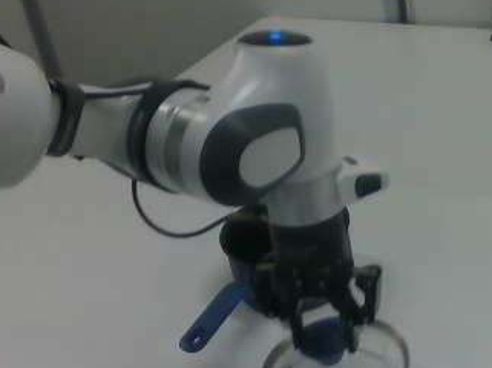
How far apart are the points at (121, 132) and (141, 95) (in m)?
0.037
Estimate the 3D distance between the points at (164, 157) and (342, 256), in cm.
22.4
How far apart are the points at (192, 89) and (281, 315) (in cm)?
28.4
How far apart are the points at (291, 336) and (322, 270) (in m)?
0.103
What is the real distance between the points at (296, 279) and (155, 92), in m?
0.243
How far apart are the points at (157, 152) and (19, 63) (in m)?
0.190
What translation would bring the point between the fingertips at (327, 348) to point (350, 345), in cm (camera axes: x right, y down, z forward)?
2.6, -0.6, -2.4
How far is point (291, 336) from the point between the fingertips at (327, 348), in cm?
4.1
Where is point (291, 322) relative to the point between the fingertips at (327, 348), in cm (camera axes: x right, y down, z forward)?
-3.6, -3.1, -2.2
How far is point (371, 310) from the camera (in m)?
0.960
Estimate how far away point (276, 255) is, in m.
0.935
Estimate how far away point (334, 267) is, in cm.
94.5
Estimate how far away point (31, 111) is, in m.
0.620
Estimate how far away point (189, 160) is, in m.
0.777
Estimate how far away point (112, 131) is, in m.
0.823
